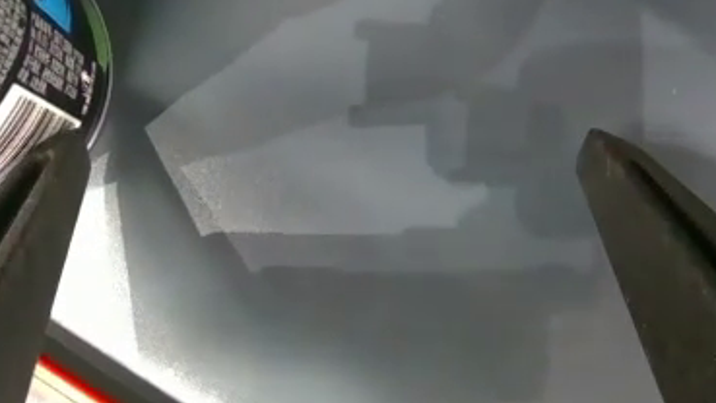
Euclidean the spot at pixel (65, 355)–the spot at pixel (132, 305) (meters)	0.02
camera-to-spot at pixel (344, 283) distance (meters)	0.14
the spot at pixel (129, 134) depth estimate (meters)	0.14
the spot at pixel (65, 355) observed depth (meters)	0.14
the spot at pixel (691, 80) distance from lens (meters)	0.16
